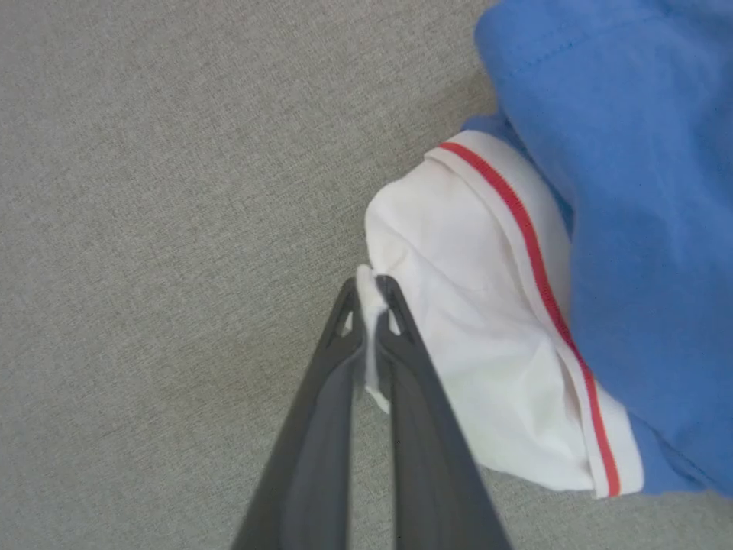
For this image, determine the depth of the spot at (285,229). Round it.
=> approx. 0.15 metres
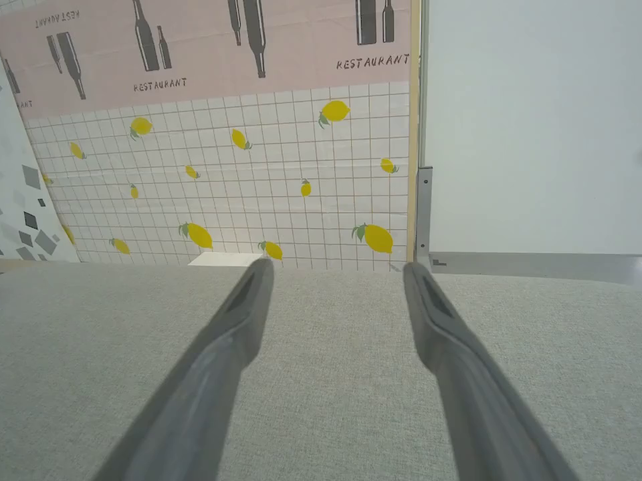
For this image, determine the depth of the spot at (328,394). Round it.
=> approx. 0.26 metres
